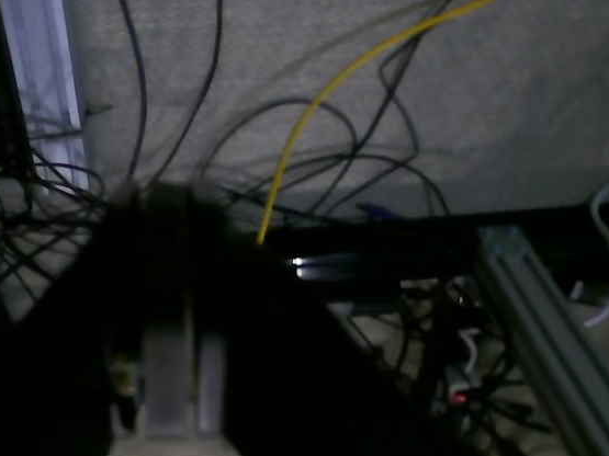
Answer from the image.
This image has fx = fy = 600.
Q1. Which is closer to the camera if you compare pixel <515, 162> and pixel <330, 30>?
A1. Pixel <330, 30>

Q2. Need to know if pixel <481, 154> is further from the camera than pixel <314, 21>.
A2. Yep

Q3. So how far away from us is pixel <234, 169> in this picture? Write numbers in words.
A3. Thirty-four inches

